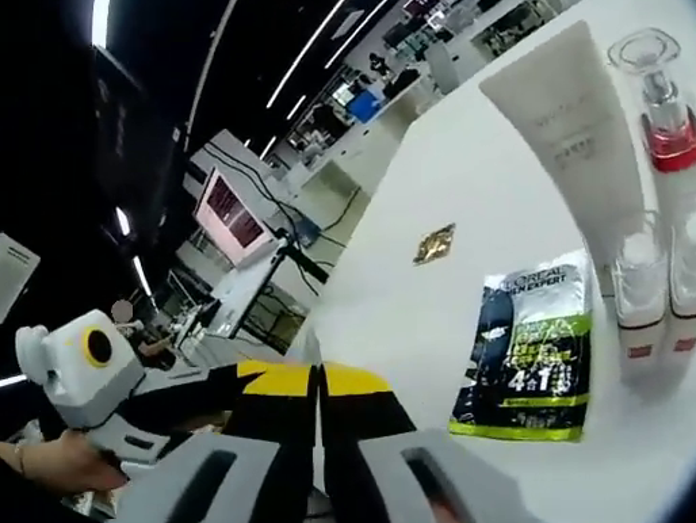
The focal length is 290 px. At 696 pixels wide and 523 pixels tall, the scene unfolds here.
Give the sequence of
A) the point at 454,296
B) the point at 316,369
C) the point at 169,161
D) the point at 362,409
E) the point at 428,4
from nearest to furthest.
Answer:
the point at 362,409
the point at 316,369
the point at 454,296
the point at 169,161
the point at 428,4

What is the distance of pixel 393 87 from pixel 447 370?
277.4cm

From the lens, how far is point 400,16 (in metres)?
3.95

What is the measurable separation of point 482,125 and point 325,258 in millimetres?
2916

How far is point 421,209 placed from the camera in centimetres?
53.2

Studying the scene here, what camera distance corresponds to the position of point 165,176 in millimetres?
536

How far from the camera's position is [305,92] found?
16.368 ft

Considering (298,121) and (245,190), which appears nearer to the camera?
(245,190)

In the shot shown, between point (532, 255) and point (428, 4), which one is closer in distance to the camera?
point (532, 255)

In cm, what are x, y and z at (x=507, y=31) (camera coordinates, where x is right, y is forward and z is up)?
(193.8, 209.1, 252.8)

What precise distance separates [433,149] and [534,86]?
665 millimetres

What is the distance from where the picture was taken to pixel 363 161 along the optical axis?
2.89 metres

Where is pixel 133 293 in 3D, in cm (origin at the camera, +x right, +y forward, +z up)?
(-395.1, 422.4, -68.6)

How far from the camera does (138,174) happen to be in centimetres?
57.8

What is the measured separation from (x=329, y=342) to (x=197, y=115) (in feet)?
14.95

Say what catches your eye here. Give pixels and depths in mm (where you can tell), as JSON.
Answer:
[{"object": "white tube", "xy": [566, 136]}, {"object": "green-black sachet", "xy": [534, 366], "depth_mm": 178}, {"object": "red-collared pump bottle", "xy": [662, 142]}]

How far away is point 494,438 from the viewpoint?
16.6 cm

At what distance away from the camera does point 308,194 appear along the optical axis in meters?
3.75
